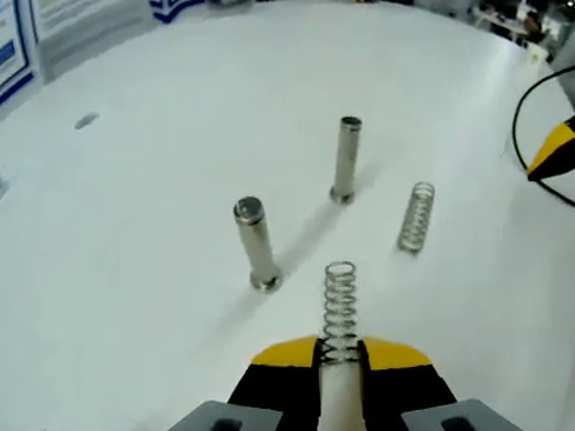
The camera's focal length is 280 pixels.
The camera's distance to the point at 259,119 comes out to 24.6 cm.
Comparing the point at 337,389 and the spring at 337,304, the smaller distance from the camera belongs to the point at 337,389.
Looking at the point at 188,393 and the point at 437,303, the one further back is the point at 437,303.
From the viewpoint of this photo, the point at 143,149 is 22.8 cm away.
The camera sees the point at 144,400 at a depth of 10.2 cm.
